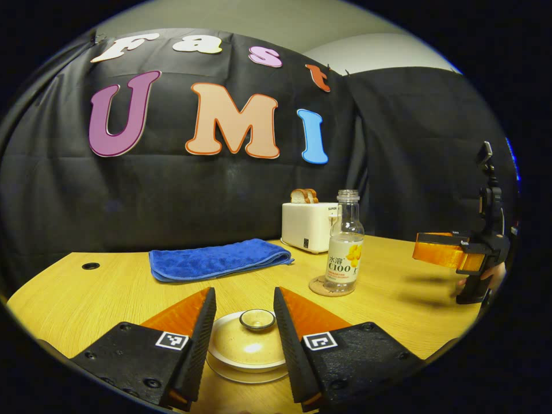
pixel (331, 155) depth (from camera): 78.3cm
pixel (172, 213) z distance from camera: 48.9cm
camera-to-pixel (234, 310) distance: 23.0cm
